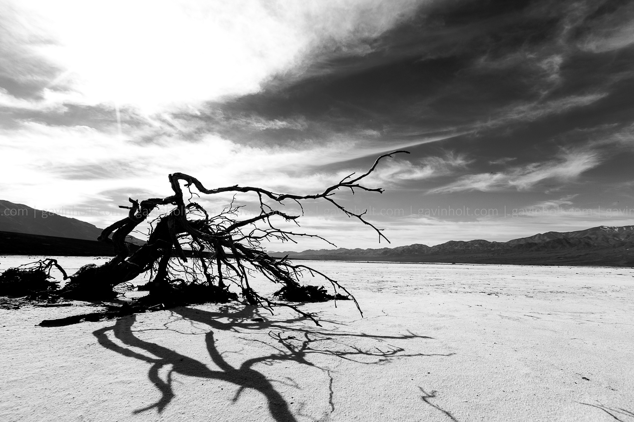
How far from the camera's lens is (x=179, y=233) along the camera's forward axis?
5758 mm

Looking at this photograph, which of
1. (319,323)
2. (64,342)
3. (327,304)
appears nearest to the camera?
(64,342)

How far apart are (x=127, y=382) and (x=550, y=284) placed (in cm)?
1512

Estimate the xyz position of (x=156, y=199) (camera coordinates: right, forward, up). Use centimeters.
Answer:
(-336, 612, 24)

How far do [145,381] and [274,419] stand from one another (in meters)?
1.14

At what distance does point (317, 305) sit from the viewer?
586 cm

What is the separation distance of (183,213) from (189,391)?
411 cm

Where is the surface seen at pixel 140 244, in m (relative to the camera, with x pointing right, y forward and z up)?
(-5.51, 9.16, -1.05)

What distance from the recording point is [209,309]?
509 cm

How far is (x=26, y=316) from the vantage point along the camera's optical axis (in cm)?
409

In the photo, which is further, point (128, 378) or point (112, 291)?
point (112, 291)

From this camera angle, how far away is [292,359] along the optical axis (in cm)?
278

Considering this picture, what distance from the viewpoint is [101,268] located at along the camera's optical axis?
5.97 meters

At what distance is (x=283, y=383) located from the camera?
2270 millimetres

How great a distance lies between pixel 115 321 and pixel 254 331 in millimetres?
1962

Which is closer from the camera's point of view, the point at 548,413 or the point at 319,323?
the point at 548,413

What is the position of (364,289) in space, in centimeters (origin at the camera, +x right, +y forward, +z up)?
(141, 868, -232)

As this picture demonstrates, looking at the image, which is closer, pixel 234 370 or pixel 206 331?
pixel 234 370

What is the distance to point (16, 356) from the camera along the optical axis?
2.62 m

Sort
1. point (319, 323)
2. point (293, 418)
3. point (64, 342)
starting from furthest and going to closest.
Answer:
point (319, 323), point (64, 342), point (293, 418)

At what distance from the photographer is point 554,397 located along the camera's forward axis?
2.12 metres

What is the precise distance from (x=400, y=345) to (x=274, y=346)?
1.39m

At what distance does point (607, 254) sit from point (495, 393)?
95749mm
